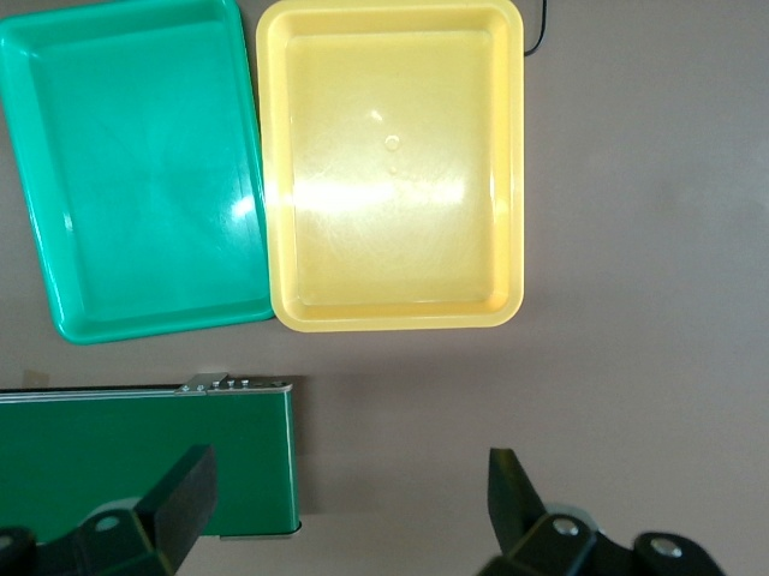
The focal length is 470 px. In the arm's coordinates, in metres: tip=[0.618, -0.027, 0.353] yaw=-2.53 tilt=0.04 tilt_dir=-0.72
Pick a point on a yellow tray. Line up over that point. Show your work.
Yellow tray: at (391, 99)
Spot straight below the gripper: (377, 321)
Error right in the picture ≈ 0.018 m
Error up in the picture ≈ 0.235 m
Picture right, in the arm's axes = (cos(yaw), sin(yaw)) = (cos(-2.53), sin(-2.53)) = (-0.819, -0.574)
Picture up, in the arm's axes = (-sin(yaw), cos(yaw)) = (0.574, -0.819)
Move = error right × picture right + error up × picture up = 0.018 × (-0.819, -0.574) + 0.235 × (0.574, -0.819) = (0.120, -0.203) m
New position = tip + move = (0.618, -0.027) + (0.120, -0.203) = (0.738, -0.230) m
Distance to move = √(0.120² + (-0.203)²) = 0.236 m
Lined up already (within 0.02 m)? 0.236 ≥ 0.02, so no
